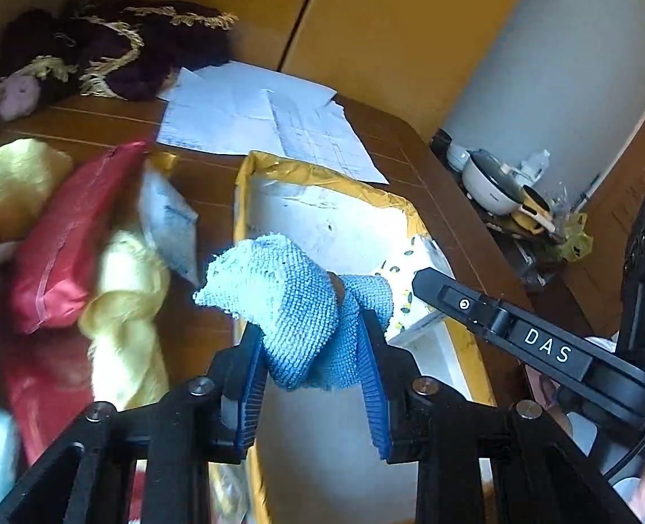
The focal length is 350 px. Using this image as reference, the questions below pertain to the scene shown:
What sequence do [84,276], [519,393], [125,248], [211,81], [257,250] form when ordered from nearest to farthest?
[257,250] → [84,276] → [125,248] → [519,393] → [211,81]

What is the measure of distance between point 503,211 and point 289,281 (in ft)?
4.15

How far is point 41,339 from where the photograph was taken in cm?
13.9

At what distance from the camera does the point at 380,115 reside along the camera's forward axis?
26.35 inches

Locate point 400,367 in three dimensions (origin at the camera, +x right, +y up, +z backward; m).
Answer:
(0.021, -0.028, -0.089)

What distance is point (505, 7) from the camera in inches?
21.53

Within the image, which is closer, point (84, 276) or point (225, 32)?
point (84, 276)

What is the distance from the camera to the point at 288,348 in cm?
10.5

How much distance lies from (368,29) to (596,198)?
260.6 centimetres

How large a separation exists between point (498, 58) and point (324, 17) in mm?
1157

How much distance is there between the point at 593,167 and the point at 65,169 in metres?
2.76

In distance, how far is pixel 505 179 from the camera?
1.14 m

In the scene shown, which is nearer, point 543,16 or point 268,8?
point 268,8

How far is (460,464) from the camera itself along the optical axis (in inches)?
2.17

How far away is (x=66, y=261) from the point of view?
139 mm

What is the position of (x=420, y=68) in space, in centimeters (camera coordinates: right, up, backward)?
(21.6, 41.1, -64.8)

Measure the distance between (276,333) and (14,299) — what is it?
0.483 feet

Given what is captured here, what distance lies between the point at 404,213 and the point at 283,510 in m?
0.30

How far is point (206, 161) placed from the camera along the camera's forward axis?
1.088ft

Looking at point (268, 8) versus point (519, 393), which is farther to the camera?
point (268, 8)

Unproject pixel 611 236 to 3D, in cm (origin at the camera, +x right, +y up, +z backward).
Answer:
(225.2, 13.2, -202.8)

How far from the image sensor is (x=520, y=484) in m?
0.05

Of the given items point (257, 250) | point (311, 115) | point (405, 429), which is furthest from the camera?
point (311, 115)
